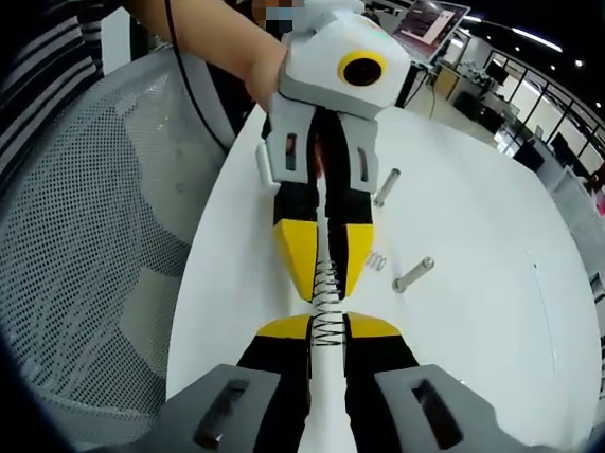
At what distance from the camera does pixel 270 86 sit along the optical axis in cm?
14.4

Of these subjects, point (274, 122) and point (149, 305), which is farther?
point (149, 305)

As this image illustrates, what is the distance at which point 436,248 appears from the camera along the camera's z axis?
0.838ft

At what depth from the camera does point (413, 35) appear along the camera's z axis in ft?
1.515

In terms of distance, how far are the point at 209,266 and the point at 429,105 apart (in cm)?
414.0

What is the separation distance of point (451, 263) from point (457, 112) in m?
4.754

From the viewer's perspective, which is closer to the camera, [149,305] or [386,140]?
[149,305]

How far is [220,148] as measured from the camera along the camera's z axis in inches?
11.88

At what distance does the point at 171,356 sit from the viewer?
0.476 feet

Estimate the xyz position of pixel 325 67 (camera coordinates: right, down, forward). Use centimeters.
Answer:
(1.1, -8.7, 10.0)

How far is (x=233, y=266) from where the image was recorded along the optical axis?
0.676 ft

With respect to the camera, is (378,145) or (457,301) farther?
(378,145)

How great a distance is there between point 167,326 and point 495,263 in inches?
18.05

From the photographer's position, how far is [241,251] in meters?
0.217

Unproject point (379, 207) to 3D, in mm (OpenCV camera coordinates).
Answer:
(101, -24, 280)

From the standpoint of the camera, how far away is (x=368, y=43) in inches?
3.32

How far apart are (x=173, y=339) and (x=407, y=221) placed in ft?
0.978

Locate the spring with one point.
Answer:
(330, 299)
